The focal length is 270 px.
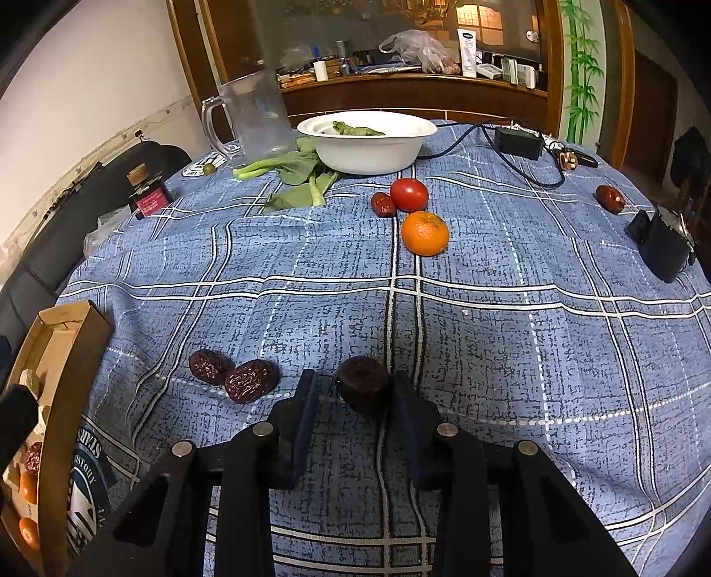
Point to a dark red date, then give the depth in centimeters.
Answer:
(362,385), 10.9 centimeters

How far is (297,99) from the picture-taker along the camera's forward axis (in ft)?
2.454

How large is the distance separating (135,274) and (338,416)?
27.8 centimetres

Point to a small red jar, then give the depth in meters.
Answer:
(149, 195), 0.306 meters

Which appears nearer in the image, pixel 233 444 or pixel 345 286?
pixel 233 444

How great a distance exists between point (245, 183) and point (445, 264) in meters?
0.288

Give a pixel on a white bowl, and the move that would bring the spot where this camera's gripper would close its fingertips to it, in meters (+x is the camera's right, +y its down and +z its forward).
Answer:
(369, 147), offset (0.016, -0.184, 0.094)

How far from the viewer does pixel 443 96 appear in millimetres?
571

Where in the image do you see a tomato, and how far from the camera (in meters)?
(409, 194), 0.205 meters

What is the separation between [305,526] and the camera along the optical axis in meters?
0.089

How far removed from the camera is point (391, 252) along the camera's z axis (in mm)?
189

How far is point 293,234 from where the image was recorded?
21.4 cm

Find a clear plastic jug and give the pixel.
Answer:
(253,118)

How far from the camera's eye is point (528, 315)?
0.139 metres

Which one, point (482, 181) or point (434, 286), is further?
point (482, 181)

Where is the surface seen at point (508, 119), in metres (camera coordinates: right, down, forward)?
(0.452, -0.537, 0.548)

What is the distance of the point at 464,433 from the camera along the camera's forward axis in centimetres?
7.2

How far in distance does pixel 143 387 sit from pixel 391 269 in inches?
7.43

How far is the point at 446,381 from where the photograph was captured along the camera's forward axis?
12.2 centimetres

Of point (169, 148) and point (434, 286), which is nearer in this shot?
point (434, 286)

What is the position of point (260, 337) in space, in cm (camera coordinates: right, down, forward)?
(-5.3, 1.8, 15.2)

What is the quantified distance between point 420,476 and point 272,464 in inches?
1.62

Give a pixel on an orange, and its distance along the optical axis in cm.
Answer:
(425, 233), 16.8 cm
